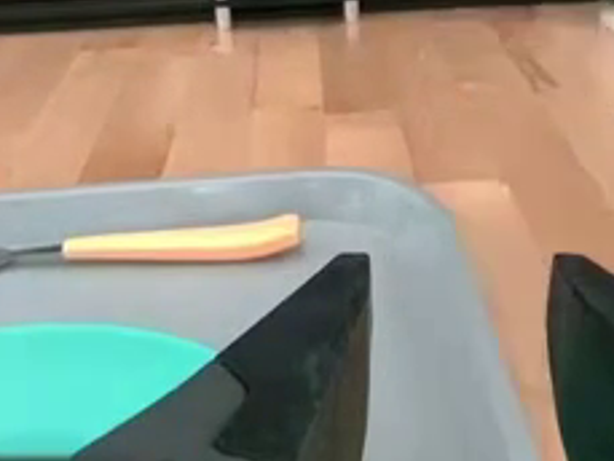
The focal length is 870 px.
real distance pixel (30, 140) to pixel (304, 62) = 8.2 in.
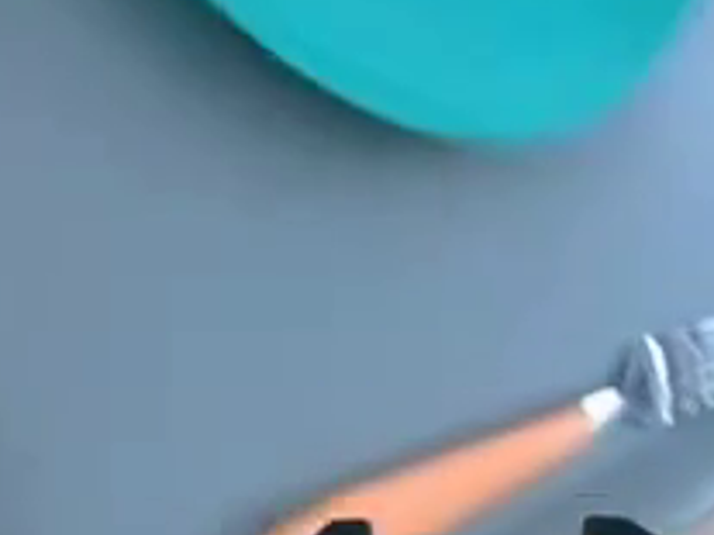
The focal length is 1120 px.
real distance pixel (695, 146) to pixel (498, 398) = 5.0 in.
